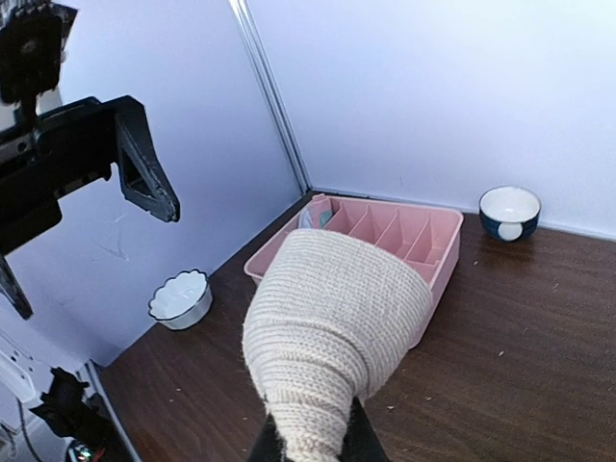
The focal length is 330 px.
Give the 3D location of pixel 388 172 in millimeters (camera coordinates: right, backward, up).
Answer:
(174, -731, 129)

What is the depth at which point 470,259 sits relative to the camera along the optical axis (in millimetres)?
510

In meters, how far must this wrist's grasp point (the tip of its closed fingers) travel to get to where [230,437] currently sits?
0.376

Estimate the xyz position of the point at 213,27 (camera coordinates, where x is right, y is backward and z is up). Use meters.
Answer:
(-0.235, -0.647, 0.476)

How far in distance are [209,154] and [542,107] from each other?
68.8cm

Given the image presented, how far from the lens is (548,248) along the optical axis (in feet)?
1.511

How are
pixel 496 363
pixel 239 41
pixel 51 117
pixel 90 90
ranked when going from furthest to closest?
pixel 239 41
pixel 90 90
pixel 496 363
pixel 51 117

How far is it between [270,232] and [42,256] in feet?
1.698

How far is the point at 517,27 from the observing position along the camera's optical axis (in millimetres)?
375

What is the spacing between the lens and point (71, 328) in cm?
53.5

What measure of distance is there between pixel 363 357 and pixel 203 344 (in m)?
0.522

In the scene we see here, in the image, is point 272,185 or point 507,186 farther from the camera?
point 272,185

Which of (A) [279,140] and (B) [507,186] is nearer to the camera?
(B) [507,186]

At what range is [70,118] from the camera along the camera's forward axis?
0.143 meters

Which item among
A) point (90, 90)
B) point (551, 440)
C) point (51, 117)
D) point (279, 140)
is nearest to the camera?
point (51, 117)

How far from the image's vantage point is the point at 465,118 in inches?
21.00

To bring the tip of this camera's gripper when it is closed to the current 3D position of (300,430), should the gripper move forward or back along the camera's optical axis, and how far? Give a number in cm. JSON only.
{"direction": "back", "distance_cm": 2.8}

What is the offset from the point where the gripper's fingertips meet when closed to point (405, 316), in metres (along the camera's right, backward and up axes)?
(0.028, -0.007, 0.027)

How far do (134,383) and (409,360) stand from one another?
1.556ft

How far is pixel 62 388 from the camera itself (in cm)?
33.5

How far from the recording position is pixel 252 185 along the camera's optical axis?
2.719 ft

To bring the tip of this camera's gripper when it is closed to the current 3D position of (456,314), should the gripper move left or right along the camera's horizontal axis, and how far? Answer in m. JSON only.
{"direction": "right", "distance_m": 0.207}

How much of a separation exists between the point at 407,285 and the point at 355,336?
28 millimetres

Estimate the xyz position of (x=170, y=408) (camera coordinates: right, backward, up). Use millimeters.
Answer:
(-224, -428, -283)

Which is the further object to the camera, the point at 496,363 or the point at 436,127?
the point at 436,127

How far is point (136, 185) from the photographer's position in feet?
0.617
